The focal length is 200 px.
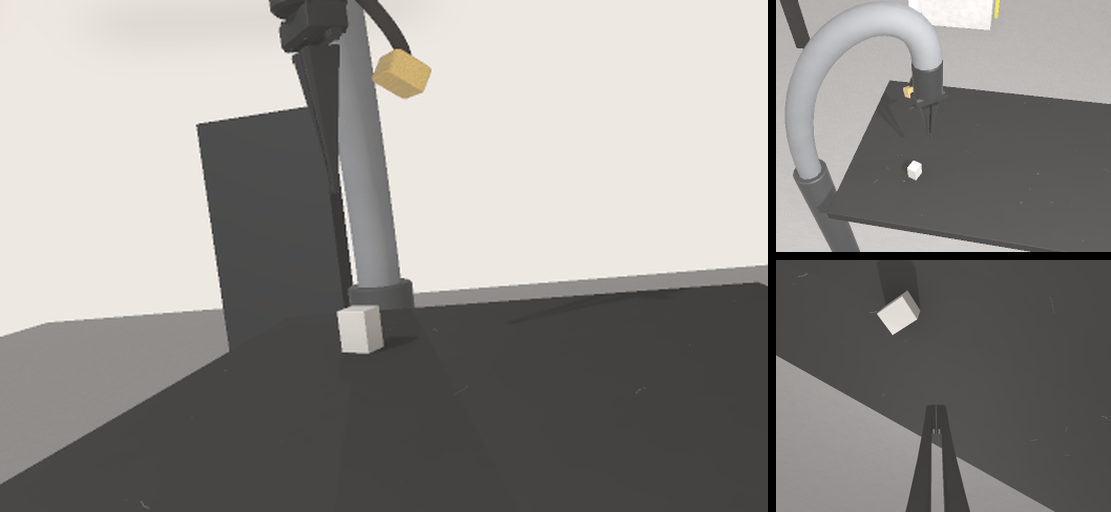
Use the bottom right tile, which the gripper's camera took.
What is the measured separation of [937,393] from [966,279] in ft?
0.496

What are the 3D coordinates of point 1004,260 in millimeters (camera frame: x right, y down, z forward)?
(62, -127, 198)

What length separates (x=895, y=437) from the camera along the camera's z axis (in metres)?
1.331

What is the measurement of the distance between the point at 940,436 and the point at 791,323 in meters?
0.261

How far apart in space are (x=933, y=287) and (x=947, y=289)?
0.016 metres

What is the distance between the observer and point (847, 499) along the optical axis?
1730 millimetres

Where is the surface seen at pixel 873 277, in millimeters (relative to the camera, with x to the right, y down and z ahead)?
(-74, -115, 201)

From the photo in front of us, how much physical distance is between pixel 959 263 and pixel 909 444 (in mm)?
1307

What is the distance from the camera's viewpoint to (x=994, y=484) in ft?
5.397

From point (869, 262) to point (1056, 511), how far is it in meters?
0.596

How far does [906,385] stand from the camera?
0.276m

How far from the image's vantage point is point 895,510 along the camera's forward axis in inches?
72.45

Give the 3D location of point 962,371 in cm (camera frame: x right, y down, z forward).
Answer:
(2.6, -2.1, 26.6)

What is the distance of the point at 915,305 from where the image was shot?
8.12 inches

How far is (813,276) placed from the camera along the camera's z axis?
19.8 centimetres

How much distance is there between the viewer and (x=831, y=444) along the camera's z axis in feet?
4.445

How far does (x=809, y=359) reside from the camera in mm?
250
